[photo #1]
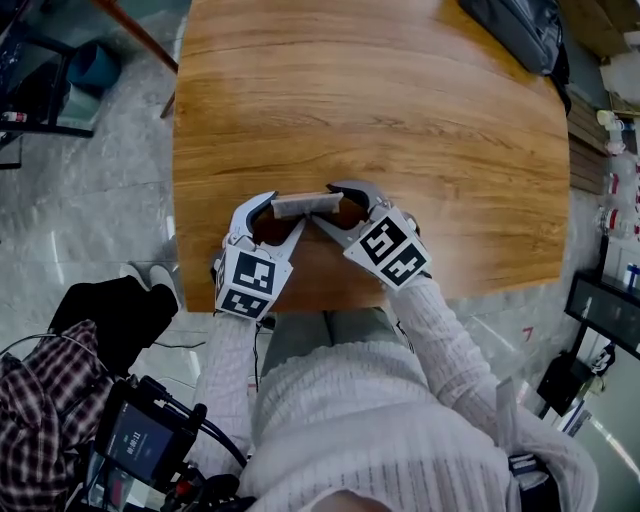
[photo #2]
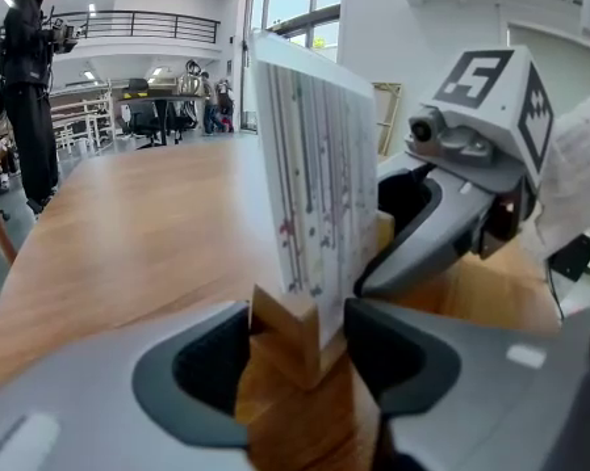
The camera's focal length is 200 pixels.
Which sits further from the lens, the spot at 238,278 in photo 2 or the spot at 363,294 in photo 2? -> The spot at 238,278 in photo 2.
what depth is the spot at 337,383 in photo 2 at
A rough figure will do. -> 10 cm.
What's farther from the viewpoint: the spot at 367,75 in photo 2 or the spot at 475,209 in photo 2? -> The spot at 367,75 in photo 2.
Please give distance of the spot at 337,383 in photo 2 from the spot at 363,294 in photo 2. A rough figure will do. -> 5 cm.
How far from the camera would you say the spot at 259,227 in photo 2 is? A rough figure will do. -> 22 cm.
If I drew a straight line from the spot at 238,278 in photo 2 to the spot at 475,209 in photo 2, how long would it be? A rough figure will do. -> 16 cm.
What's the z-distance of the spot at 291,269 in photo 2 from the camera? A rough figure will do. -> 8 cm.
